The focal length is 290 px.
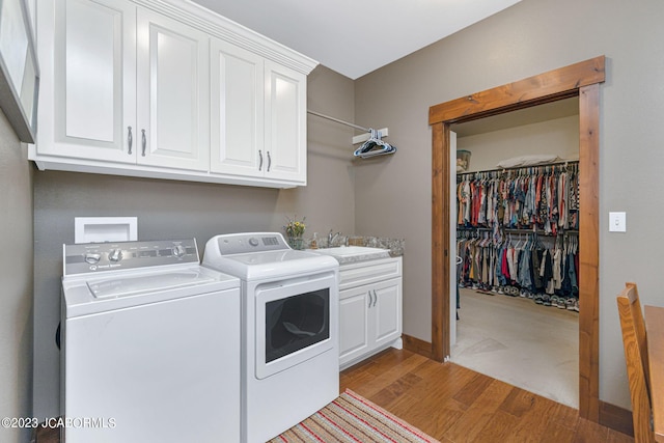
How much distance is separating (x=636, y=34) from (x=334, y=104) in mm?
2195

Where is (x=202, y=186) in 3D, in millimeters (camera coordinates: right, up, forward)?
(-942, 257, 2148)

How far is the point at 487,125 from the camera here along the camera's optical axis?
14.9ft

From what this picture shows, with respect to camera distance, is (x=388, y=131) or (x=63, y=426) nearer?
(x=63, y=426)

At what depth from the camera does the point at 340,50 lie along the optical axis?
2654 mm

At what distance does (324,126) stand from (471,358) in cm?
251

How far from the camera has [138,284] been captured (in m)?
1.35

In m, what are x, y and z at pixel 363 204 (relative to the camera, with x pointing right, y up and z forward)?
(0.34, 0.18, 3.15)

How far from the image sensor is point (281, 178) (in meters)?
2.18

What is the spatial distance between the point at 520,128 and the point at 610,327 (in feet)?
12.4

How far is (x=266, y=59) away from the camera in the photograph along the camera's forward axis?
207cm

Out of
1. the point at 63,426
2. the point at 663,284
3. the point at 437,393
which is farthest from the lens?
the point at 437,393

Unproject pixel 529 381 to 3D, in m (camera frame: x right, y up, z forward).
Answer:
(1.47, -1.19, 2.19)

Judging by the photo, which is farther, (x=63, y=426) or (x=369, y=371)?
(x=369, y=371)

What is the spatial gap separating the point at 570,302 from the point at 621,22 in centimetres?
346

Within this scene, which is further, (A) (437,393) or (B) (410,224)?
(B) (410,224)

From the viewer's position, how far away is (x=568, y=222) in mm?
3887

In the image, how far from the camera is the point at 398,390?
2100mm

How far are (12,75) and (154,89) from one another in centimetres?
92

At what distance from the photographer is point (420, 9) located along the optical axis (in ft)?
7.01

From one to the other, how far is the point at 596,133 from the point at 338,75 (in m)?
2.25

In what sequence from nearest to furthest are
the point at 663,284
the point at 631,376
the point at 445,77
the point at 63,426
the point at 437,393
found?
the point at 631,376, the point at 63,426, the point at 663,284, the point at 437,393, the point at 445,77

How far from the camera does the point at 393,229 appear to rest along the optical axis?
286 centimetres
